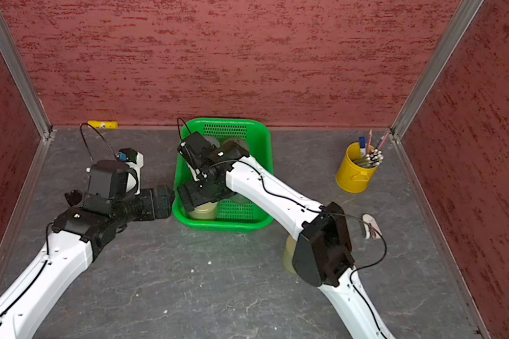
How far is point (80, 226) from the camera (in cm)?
57.1
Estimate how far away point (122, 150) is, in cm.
73.6
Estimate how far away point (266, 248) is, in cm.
96.4
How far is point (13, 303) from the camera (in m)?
0.453
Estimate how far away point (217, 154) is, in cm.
70.9
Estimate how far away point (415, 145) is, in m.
1.194
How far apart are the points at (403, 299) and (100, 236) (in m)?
0.738
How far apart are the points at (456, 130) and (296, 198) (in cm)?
65.4
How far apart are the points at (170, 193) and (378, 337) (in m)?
0.468
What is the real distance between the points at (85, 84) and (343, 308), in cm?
92.7
